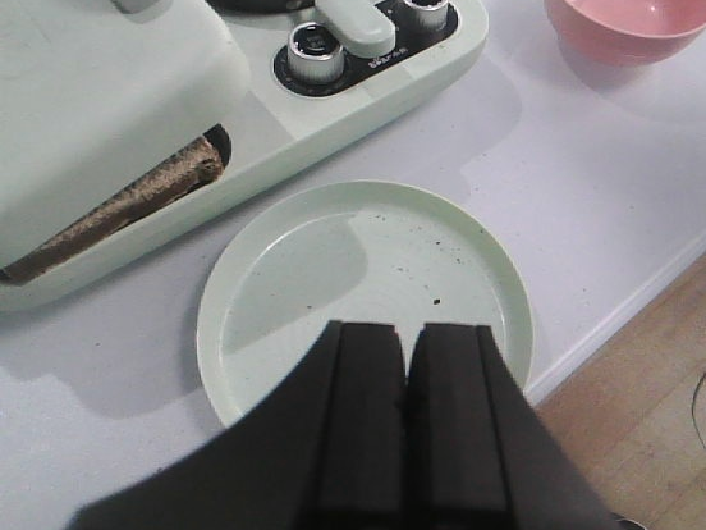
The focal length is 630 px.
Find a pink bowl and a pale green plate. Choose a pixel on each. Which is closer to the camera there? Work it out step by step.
Pink bowl: pixel (629, 5), depth ≈ 52.7 cm
Pale green plate: pixel (351, 251), depth ≈ 38.5 cm
Compare the depths: 38.5 < 52.7
Answer: pale green plate
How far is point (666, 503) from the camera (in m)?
1.107
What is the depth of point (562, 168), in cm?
44.6
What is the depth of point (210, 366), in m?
0.329
